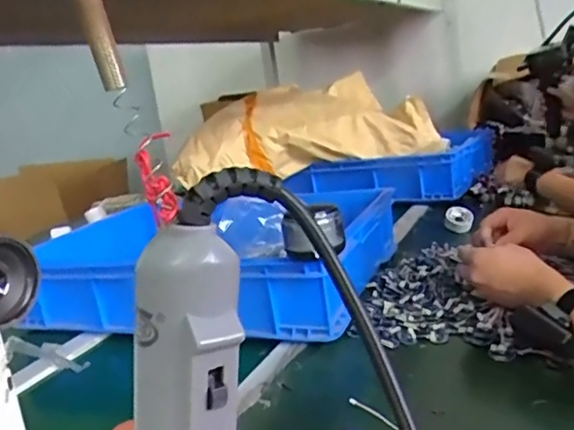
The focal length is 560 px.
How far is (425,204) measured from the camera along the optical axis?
4.498 ft

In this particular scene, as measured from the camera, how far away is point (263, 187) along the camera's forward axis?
177 mm

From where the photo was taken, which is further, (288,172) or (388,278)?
(288,172)

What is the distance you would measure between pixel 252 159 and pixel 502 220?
0.739 meters

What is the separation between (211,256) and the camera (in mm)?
174

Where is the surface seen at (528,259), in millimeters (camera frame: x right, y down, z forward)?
(297, 55, 695)

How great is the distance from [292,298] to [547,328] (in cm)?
30.4

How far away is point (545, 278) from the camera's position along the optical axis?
0.679m

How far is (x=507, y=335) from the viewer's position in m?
0.700

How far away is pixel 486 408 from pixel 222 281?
1.640ft

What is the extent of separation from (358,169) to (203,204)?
48.97 inches

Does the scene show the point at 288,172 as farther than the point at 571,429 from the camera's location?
Yes

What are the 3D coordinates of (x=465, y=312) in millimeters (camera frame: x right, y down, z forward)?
(244, 133, 771)

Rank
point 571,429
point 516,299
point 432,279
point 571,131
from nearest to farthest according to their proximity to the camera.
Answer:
point 571,429 → point 516,299 → point 432,279 → point 571,131

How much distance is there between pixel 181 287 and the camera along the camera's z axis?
16.9 centimetres

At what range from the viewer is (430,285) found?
0.842 m

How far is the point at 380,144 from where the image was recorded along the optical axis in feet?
4.812

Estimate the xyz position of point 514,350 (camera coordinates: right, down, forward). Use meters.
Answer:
(0.272, 0.163, 0.677)

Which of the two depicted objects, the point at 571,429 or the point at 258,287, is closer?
the point at 571,429

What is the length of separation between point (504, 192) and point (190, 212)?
4.392ft

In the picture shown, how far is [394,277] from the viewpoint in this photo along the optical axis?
88.9 cm

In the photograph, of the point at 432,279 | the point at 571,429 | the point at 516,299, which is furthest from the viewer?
the point at 432,279

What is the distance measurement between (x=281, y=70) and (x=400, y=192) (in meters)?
1.033
